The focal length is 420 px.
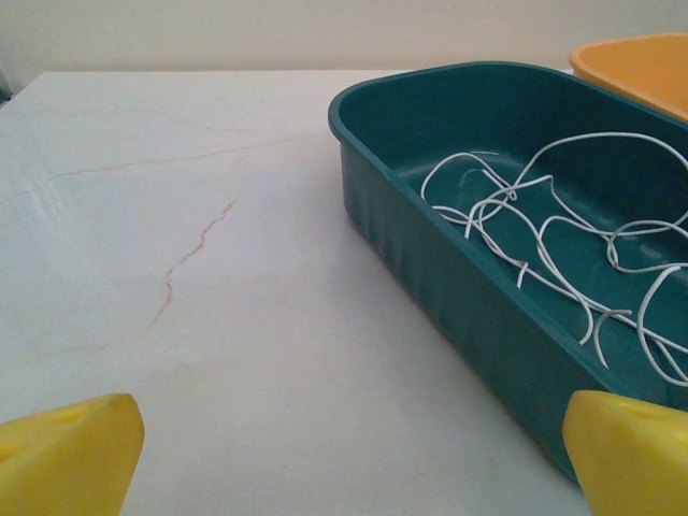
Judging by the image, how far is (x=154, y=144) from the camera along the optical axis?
31.3 cm

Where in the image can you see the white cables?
(542, 245)

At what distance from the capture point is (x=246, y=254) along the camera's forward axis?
23.0 cm

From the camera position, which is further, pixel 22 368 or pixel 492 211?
pixel 492 211

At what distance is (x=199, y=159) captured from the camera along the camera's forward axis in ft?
0.978

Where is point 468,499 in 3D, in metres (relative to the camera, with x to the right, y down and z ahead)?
(0.043, 0.084, 0.145)

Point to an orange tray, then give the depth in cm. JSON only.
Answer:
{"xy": [645, 70], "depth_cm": 33.5}

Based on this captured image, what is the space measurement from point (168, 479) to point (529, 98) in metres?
0.286

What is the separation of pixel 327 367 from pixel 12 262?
178 millimetres

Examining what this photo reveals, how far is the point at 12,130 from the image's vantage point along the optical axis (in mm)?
323

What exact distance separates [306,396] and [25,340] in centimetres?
13.0

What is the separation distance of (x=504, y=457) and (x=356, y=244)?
0.127m

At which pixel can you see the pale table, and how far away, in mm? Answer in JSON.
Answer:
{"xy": [216, 324], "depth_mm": 196}

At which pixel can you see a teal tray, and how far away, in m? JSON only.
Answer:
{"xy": [452, 270], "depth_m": 0.154}

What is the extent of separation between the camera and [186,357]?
183 mm

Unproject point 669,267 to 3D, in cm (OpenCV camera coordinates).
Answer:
(17.0, 0.5, 21.9)

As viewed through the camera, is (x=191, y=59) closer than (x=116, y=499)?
No

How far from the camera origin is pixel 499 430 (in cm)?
16.2

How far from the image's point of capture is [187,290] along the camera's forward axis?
0.211 m

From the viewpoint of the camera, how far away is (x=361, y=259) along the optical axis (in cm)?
22.9
